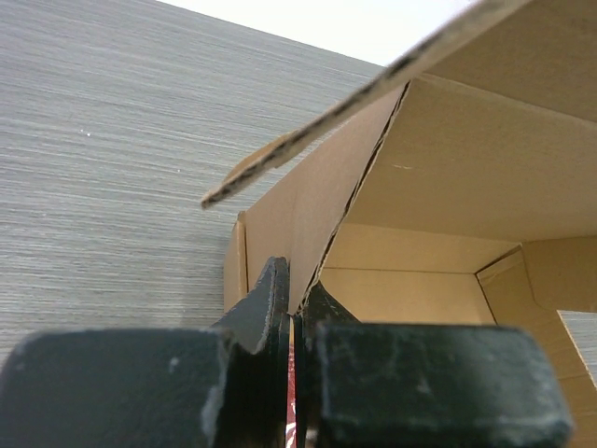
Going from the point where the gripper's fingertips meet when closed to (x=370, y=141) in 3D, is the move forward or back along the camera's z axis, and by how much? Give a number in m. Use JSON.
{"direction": "back", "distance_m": 0.048}

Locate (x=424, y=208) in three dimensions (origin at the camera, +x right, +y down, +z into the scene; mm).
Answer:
(71, -10, 207)

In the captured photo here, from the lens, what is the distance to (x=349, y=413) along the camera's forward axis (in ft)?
0.103

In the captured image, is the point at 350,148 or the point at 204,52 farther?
the point at 204,52

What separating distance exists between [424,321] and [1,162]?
0.356 m

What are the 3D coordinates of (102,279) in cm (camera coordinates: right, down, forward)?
(-13.4, 3.6, 24.8)

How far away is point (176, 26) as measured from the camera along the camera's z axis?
0.416 metres

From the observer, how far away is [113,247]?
0.261 m

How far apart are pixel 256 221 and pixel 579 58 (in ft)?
0.529

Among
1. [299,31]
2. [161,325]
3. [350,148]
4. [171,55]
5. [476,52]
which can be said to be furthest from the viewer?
[299,31]

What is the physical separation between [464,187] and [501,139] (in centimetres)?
4.8

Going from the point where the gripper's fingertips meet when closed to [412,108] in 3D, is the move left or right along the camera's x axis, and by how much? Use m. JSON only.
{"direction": "right", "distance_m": 0.036}

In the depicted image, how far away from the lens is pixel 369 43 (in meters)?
0.535

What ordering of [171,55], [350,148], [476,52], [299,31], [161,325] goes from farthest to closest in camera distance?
[299,31] > [171,55] > [161,325] > [350,148] > [476,52]

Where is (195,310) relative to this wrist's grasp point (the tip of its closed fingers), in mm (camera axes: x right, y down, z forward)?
(-70, 41, 109)

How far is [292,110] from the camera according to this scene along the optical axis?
40.8 cm

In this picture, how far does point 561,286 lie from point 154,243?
31.2 centimetres

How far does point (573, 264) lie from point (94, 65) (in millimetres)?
444

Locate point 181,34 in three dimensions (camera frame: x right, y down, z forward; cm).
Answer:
(-13.4, -21.8, 41.2)

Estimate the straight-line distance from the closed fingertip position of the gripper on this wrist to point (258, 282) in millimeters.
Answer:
33

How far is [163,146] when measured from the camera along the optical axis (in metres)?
0.323

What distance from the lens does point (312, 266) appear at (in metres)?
0.110

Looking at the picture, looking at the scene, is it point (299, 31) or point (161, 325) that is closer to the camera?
point (161, 325)

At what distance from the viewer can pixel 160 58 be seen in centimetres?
38.0

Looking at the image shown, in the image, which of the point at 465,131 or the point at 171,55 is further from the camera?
the point at 171,55

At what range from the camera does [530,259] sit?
0.300m

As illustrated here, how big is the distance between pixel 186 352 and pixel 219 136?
0.340 meters
